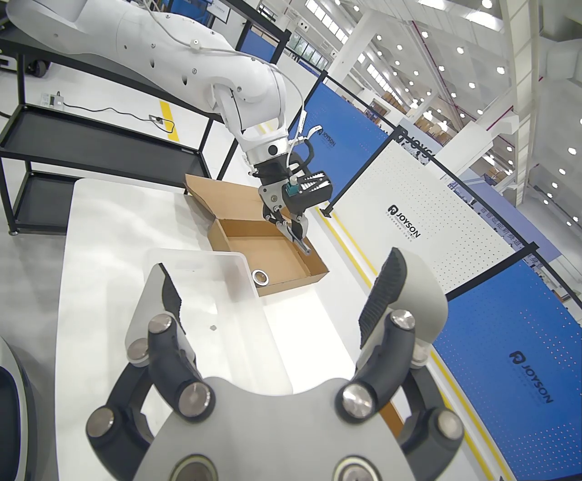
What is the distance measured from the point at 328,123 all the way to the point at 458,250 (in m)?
1.58

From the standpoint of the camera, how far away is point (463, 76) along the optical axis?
4.13m

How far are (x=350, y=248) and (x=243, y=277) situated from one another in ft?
5.39

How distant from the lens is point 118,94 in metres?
1.73

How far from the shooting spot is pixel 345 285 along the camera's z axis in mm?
1676

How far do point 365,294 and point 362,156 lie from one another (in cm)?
117.6

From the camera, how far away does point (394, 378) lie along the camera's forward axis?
0.06 meters

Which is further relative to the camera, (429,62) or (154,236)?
(429,62)

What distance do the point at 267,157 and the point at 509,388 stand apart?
195.8cm

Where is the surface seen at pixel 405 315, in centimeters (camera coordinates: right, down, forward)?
(4.4, 2.9, 7.8)

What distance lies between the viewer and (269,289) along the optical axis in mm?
537

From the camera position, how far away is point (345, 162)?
2.03 m

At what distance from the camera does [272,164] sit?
36.6 centimetres

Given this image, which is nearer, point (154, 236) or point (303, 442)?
point (303, 442)

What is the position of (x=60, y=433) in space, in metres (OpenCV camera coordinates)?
(-0.272, 0.239, 0.236)

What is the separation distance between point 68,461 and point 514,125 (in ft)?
18.12

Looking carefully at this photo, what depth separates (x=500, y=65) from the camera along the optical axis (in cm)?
317.3

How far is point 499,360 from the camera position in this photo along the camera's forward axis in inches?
49.66

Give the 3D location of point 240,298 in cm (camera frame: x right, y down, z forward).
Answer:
(-9.6, 13.5, 47.5)

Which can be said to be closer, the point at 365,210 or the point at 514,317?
the point at 514,317

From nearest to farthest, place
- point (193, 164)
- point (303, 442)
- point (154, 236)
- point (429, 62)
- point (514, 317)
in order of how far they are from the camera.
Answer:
1. point (303, 442)
2. point (154, 236)
3. point (193, 164)
4. point (514, 317)
5. point (429, 62)

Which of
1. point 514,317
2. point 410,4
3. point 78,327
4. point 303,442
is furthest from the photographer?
point 410,4

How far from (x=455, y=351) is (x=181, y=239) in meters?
1.85
